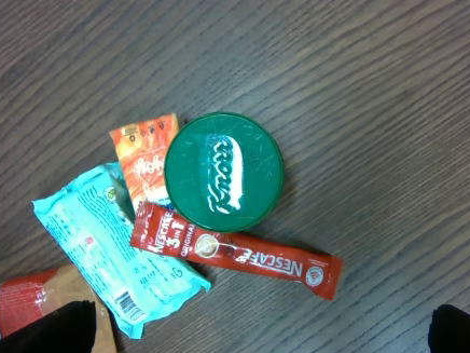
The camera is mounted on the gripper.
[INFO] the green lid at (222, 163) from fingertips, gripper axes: left by 23mm, up by 6mm, forward by 108mm
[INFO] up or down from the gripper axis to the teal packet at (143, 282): down
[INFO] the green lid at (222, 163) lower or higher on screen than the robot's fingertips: higher
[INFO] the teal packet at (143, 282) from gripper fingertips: 191mm
